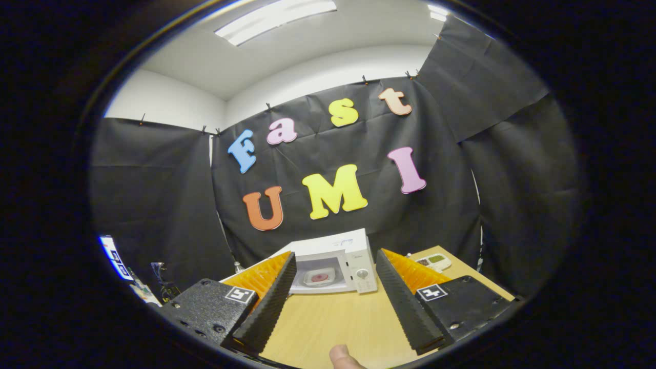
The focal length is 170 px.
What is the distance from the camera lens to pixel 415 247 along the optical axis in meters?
0.92

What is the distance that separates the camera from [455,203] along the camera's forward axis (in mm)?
866

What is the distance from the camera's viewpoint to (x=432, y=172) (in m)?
0.93

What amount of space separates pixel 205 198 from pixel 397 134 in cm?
170.2

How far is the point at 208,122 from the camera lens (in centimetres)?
169.4

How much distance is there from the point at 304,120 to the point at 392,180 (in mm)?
820

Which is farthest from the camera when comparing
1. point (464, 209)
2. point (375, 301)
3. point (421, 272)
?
point (464, 209)

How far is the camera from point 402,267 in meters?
0.11

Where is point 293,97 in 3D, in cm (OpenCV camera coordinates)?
(-32.7, -95.6, 128.4)

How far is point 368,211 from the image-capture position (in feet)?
3.29

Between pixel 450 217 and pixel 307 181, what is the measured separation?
1.03 metres

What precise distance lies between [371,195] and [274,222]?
703mm

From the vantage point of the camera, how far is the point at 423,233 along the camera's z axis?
0.92m

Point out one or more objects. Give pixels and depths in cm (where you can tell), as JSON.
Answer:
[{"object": "food", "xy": [321, 277], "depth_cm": 67.3}, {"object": "microwave oven", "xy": [338, 259]}]

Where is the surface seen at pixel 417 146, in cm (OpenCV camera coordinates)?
(59.1, -31.5, 94.7)

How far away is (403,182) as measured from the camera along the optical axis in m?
0.96

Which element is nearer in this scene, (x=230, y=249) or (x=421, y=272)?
(x=421, y=272)

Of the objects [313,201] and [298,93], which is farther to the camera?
[298,93]
